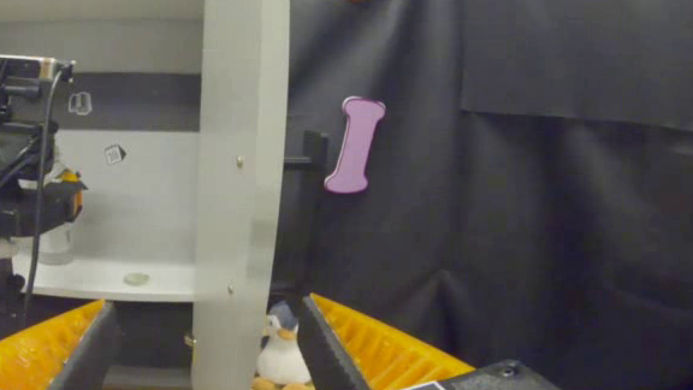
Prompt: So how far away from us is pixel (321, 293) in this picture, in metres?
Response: Approx. 1.152 metres

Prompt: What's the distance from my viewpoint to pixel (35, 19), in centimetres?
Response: Approx. 42.9 centimetres

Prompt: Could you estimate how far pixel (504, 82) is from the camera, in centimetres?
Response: Approx. 100.1 centimetres

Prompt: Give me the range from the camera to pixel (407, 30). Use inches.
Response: Approx. 42.0 inches

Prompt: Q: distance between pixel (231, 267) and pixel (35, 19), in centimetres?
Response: Approx. 60.9 centimetres

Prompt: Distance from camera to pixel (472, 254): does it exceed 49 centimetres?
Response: Yes

